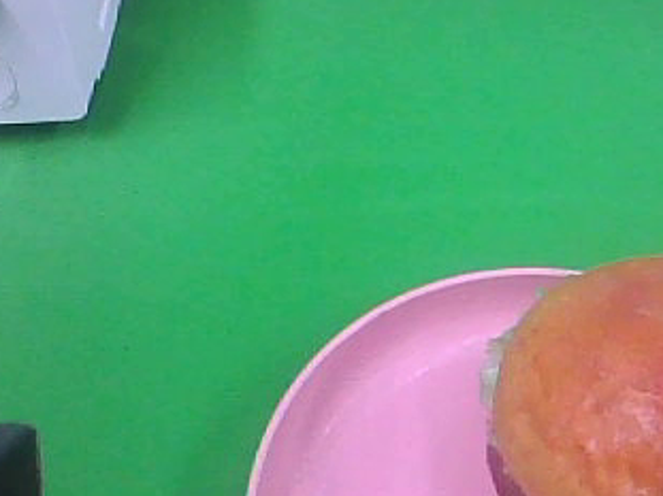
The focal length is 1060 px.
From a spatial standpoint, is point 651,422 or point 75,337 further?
point 75,337

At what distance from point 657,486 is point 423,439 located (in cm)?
12.1

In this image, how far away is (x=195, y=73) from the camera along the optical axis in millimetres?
559

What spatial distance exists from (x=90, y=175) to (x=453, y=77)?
18.7cm

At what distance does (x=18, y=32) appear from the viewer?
18.90 inches

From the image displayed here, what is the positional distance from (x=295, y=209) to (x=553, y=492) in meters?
0.219

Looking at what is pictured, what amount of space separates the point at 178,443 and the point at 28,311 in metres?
0.098

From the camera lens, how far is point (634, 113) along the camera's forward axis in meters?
0.514

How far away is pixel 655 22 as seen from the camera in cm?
56.1

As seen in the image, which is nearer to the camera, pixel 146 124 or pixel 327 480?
pixel 327 480

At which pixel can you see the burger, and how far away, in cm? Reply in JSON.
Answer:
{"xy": [661, 420], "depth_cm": 29.2}

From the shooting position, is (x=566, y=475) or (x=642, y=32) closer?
(x=566, y=475)

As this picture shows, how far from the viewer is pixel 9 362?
442 millimetres

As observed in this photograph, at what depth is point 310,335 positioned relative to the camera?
0.439 meters

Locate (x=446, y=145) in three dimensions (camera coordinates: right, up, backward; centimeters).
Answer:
(5.5, 4.9, -50.9)

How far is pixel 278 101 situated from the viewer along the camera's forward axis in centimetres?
54.0

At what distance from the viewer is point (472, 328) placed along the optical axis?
1.371ft

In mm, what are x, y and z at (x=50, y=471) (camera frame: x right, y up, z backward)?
(-105, -84, -406)
